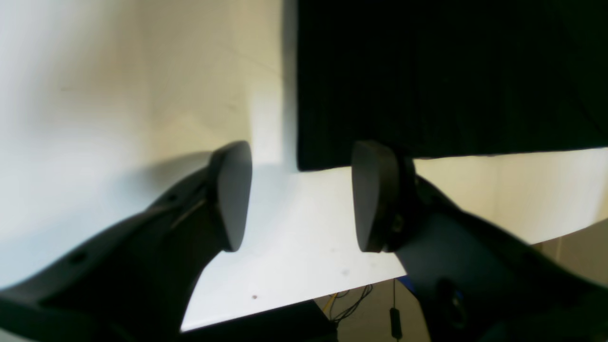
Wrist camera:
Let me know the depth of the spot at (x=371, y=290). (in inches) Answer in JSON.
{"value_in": 39.1}
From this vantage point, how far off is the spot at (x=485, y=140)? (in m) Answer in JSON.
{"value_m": 0.187}
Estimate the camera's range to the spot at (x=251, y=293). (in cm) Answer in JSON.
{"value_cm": 13.4}
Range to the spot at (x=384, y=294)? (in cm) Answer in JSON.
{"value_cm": 101.6}
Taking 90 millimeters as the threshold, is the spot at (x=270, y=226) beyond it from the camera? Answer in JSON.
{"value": true}
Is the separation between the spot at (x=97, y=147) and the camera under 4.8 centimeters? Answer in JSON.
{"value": false}
